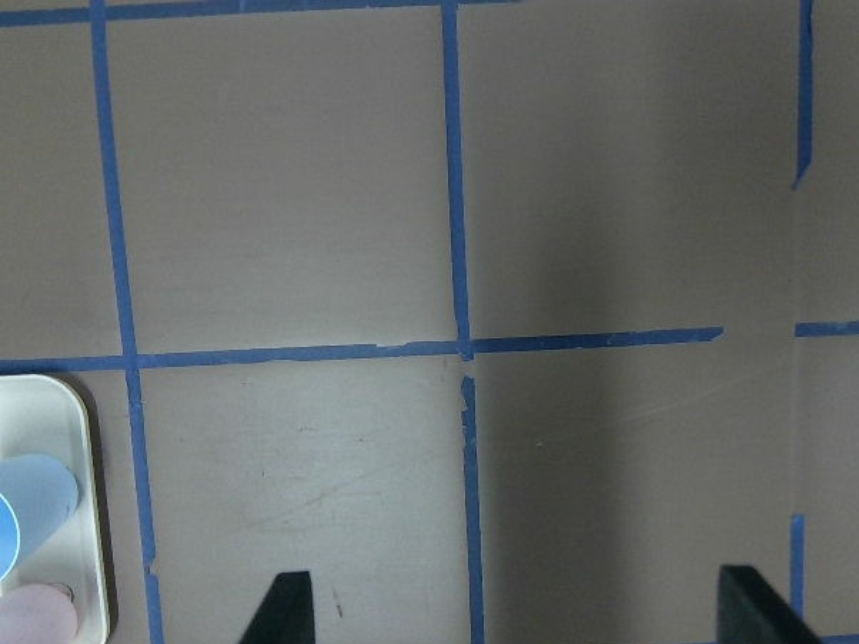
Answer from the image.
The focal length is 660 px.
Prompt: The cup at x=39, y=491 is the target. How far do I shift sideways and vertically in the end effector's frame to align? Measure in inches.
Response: left: 11.4 inches and down: 2.7 inches

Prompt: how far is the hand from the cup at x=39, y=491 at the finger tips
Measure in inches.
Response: ~15.7 inches

